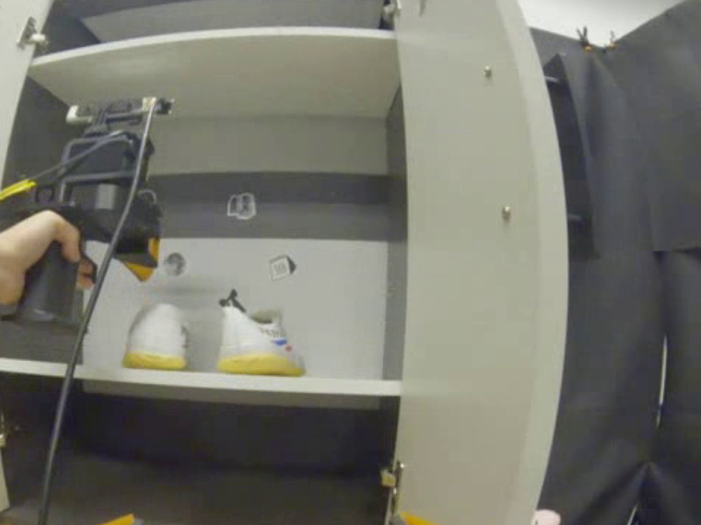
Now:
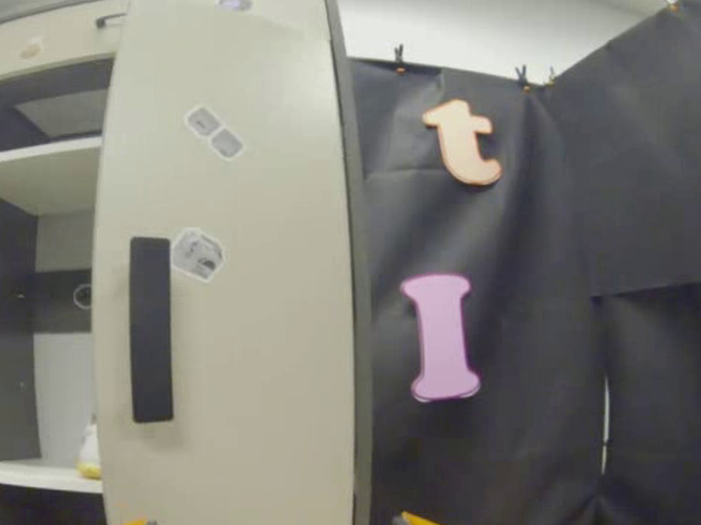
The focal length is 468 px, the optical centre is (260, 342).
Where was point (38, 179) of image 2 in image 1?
[106, 81]
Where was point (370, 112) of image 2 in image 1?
hidden
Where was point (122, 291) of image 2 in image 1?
moved
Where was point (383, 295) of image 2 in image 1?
hidden
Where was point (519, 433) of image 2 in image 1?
[577, 385]
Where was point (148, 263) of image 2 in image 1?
moved
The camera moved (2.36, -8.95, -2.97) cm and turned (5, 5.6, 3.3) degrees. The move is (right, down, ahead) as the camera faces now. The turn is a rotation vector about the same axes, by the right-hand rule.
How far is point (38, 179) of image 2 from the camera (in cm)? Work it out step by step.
In image 1: (106, 81)
Lens distortion: too large to triangulate
Depth ≈ 56.8 cm
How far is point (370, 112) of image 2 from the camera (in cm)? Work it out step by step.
In image 1: hidden, so can't triangulate
Depth ≈ 103.6 cm
